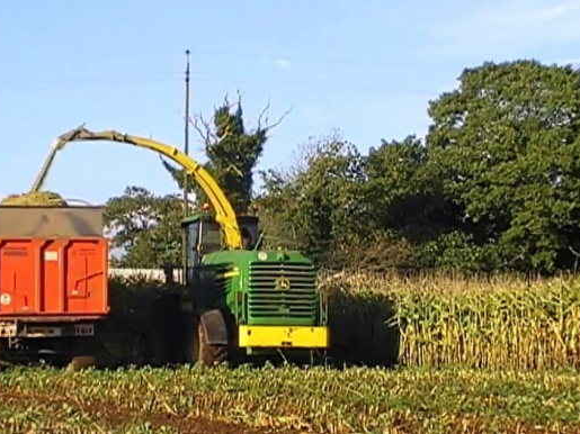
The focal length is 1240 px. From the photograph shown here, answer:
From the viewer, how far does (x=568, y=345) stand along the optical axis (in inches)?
1055

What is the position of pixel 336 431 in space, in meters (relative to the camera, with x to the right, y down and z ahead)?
(0.51, 2.37, 13.68)

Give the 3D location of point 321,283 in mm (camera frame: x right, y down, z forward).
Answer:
(823, 1749, 32339)

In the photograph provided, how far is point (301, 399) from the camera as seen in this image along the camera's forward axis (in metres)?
17.0

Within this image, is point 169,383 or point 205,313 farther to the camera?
point 205,313

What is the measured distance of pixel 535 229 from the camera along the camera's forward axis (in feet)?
168

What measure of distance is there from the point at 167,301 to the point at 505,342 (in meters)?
7.46

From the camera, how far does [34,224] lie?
22.2 m

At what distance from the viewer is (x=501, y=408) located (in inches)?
649

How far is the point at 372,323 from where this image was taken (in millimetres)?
29880

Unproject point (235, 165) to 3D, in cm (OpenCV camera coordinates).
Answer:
(-224, -212, 5128)

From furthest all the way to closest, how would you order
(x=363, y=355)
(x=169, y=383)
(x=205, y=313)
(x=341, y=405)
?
(x=363, y=355), (x=205, y=313), (x=169, y=383), (x=341, y=405)

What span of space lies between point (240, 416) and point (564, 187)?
3947cm

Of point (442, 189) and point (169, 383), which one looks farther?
point (442, 189)

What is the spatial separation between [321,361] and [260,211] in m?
20.5

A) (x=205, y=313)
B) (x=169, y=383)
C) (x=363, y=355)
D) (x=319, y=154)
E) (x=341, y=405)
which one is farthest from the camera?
(x=319, y=154)

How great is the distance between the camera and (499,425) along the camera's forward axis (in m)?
14.5

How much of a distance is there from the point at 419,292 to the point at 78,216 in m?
9.68

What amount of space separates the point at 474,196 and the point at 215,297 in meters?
29.0

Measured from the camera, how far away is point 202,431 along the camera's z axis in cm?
1381

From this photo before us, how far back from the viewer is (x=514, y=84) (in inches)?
2233

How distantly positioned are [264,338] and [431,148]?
3305 centimetres

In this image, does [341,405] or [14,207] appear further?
[14,207]
